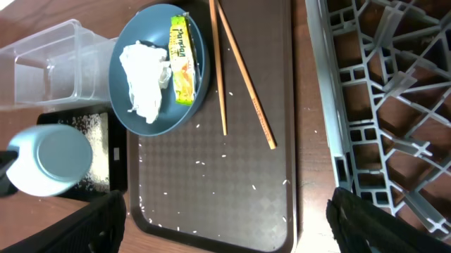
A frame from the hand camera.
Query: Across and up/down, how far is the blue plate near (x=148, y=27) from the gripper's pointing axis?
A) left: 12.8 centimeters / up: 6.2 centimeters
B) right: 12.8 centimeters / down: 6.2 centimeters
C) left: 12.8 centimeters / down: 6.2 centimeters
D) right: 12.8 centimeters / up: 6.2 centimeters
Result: A
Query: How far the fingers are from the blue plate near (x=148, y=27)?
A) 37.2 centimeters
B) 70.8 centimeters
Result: A
